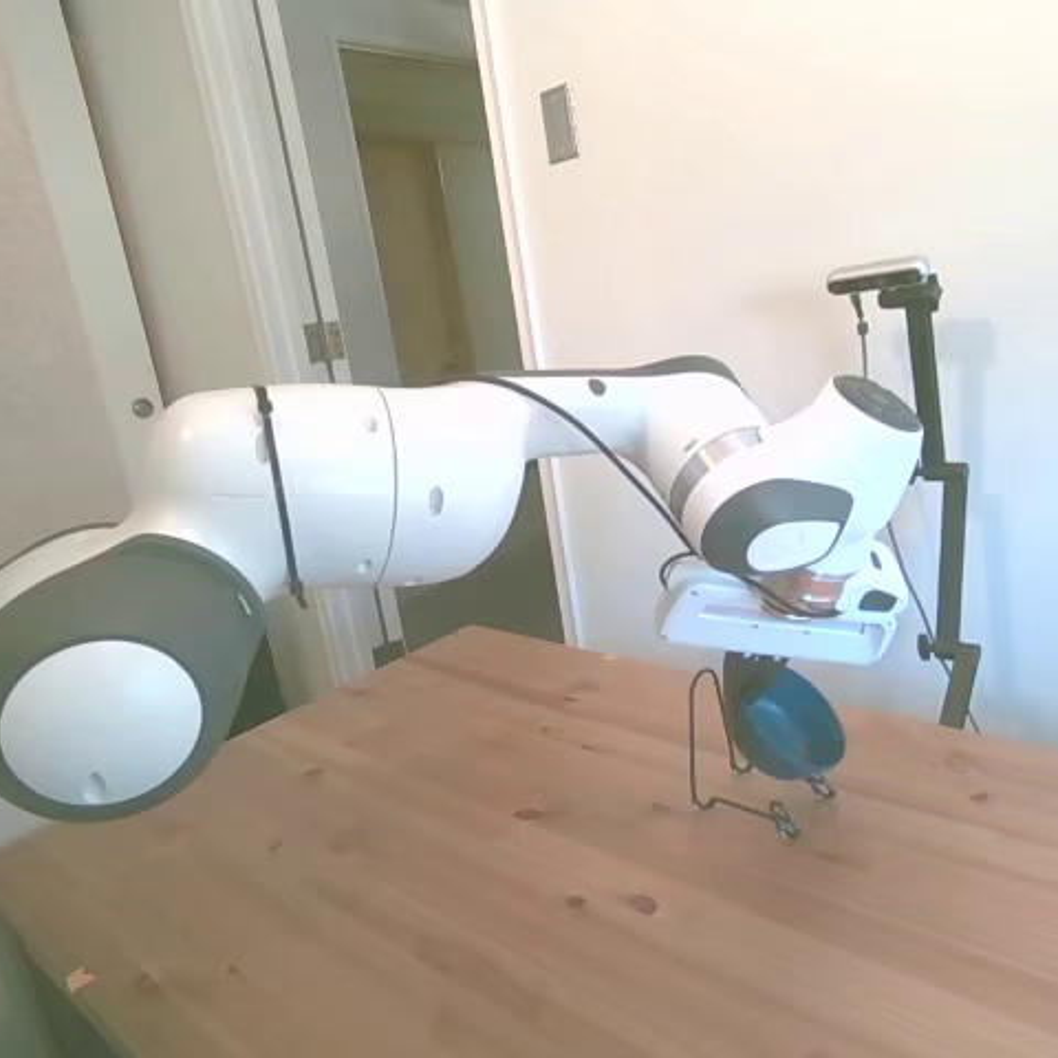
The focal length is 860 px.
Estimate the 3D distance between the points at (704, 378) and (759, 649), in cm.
24.6
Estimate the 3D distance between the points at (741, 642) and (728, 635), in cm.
1.5
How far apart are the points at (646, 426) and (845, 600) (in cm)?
20.7
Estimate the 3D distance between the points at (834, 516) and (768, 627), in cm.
17.2
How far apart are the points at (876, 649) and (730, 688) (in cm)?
13.2
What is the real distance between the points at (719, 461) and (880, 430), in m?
0.106
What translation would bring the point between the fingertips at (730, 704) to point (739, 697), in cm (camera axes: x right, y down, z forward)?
0.4, -1.1, -2.4
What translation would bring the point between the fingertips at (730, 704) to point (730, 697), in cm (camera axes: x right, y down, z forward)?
-0.4, -1.1, -2.4
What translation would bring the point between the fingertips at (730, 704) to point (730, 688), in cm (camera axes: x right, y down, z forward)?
-0.5, -2.1, -3.3
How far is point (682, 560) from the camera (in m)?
0.683
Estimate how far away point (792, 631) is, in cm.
71.6
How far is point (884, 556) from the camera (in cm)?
70.7
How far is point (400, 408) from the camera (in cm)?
43.8
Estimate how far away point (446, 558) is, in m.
0.451
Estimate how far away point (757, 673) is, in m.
0.763
